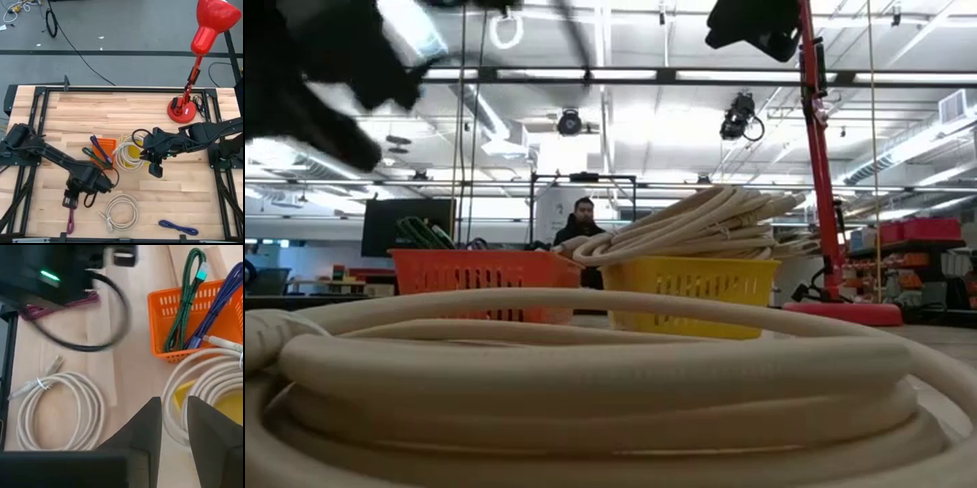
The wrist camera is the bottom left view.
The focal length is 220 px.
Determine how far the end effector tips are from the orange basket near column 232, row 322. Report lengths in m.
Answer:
0.294 metres
